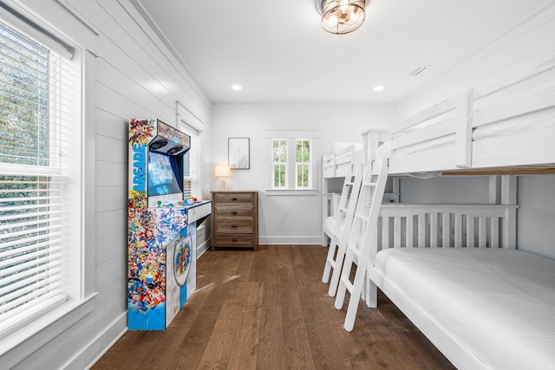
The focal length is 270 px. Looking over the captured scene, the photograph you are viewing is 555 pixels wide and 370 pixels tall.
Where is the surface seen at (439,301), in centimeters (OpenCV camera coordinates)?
(80, 58, 132)

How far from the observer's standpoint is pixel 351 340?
1790 millimetres

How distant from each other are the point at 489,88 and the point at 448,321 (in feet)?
3.45

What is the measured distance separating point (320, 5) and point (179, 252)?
2196mm

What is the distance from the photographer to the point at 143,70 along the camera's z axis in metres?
2.19

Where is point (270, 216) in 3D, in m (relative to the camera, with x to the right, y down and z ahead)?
(-0.11, 0.53, 4.55)

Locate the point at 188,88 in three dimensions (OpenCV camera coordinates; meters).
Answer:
(-1.10, -1.19, 3.31)

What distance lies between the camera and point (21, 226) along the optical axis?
124cm

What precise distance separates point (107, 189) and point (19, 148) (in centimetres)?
54

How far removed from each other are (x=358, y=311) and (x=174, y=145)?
6.80ft

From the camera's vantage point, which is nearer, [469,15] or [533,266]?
[533,266]

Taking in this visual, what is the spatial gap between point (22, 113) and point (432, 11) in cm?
275

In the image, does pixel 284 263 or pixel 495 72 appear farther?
pixel 284 263

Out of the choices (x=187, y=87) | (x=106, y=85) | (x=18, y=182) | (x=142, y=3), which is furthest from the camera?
(x=187, y=87)

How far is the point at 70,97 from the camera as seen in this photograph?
4.87ft

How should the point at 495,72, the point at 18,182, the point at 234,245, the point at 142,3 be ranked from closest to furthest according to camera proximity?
1. the point at 18,182
2. the point at 142,3
3. the point at 495,72
4. the point at 234,245

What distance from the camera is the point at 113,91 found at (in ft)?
5.84

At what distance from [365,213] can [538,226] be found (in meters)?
1.37

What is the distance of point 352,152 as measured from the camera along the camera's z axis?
2861 millimetres

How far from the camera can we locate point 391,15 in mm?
2137

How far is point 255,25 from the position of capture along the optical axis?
229 centimetres

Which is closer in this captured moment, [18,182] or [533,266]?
[18,182]

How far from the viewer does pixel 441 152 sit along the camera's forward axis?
4.65 feet
